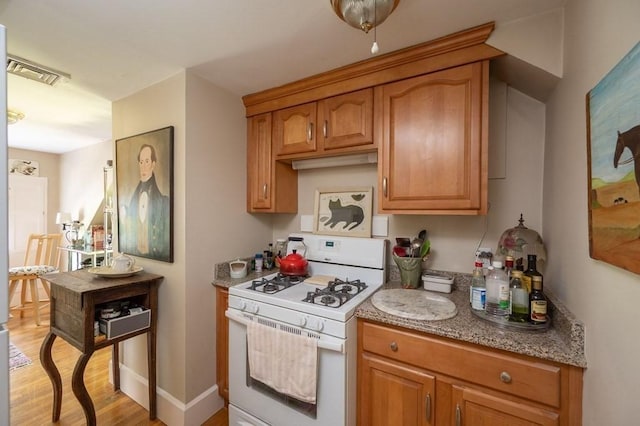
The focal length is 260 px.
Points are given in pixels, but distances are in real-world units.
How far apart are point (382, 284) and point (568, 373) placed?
922 millimetres

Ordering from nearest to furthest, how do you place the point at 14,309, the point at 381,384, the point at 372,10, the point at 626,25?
the point at 626,25 → the point at 372,10 → the point at 381,384 → the point at 14,309

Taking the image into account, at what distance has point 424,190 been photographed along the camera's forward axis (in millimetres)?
1434

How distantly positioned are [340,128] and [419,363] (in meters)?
1.38

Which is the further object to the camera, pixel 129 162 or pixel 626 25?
pixel 129 162

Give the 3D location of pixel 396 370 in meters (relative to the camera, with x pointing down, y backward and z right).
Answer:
(0.75, -1.24, 0.36)

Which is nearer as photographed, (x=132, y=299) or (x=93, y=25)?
(x=93, y=25)

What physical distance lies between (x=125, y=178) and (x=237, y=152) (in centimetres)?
90

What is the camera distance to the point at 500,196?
1.55 metres

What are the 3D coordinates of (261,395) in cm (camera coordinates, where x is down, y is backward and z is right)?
(103, -148, -33)

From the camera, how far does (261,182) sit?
2.07 metres

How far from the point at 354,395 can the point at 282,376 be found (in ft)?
1.24

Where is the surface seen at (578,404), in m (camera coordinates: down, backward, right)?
(0.67, -0.91, 0.90)

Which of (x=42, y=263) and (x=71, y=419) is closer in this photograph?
(x=71, y=419)

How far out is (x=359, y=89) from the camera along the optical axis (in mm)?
1618

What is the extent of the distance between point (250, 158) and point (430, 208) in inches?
55.9

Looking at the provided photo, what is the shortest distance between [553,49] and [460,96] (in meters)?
0.39

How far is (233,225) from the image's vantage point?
202cm

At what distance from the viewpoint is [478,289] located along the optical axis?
1.25m

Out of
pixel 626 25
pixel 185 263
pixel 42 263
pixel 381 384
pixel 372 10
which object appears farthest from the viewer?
pixel 42 263

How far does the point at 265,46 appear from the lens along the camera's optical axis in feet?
4.73

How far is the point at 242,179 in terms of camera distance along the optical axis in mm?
2102

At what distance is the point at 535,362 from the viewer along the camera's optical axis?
3.20 feet
